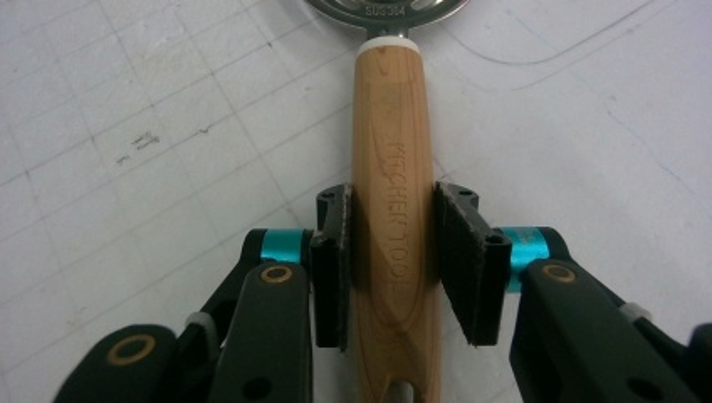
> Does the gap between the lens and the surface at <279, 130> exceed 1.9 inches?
Yep
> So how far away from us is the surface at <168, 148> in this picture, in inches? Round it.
~5 inches
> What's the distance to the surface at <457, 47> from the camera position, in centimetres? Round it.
~13 centimetres
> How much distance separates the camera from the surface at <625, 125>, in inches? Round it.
~5 inches
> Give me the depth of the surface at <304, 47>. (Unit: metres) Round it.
~0.13 metres
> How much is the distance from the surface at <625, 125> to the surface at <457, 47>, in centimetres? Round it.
~6 centimetres
